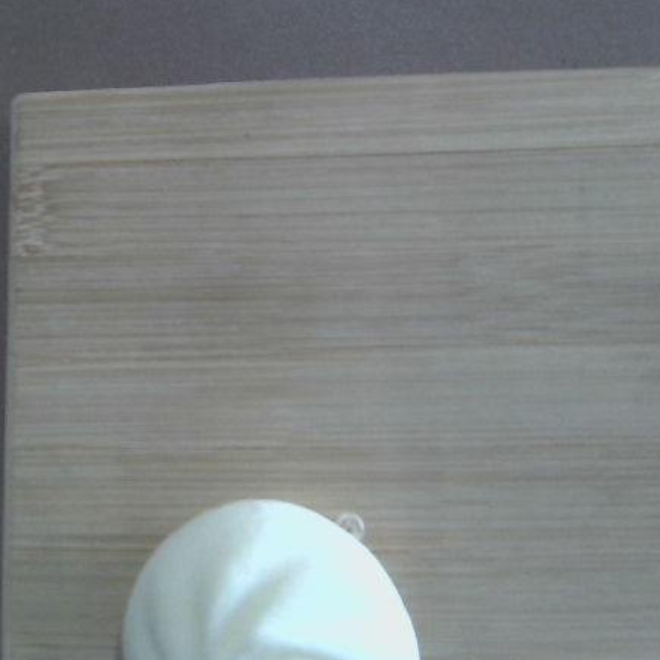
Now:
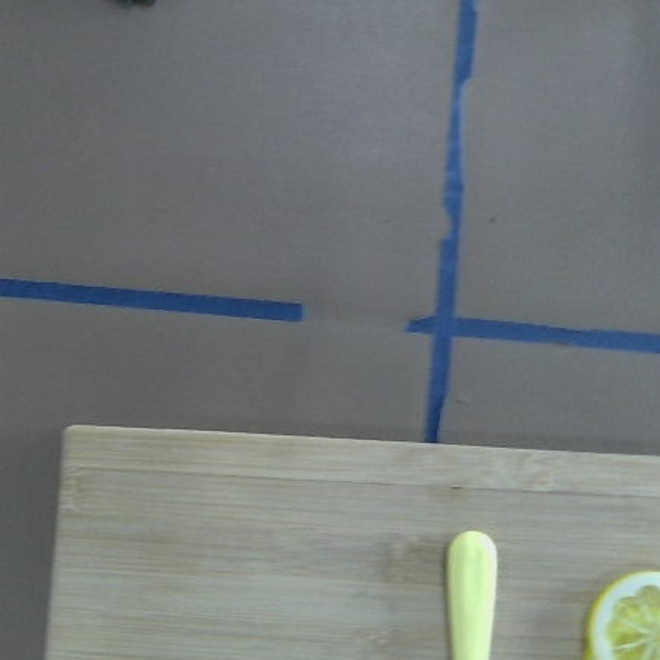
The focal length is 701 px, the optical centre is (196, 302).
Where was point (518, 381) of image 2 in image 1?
out of view
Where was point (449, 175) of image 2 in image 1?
out of view
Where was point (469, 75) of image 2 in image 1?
out of view
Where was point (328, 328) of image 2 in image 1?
out of view
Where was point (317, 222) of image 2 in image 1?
out of view
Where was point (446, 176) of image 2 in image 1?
out of view
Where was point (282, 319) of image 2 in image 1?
out of view
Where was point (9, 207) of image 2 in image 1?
out of view
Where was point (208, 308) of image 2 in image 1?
out of view
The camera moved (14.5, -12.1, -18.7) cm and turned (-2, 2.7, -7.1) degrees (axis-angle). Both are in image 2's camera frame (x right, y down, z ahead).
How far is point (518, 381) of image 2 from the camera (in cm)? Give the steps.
Same point in image 1: out of view, so can't triangulate
Estimated depth ≈ 37.4 cm
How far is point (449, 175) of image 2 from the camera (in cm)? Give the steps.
Same point in image 1: out of view, so can't triangulate
Estimated depth ≈ 38.2 cm
